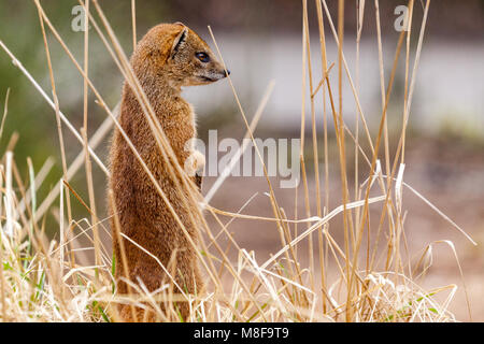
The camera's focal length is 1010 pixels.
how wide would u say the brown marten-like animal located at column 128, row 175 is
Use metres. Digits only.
0.081

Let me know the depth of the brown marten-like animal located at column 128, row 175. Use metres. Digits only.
0.866

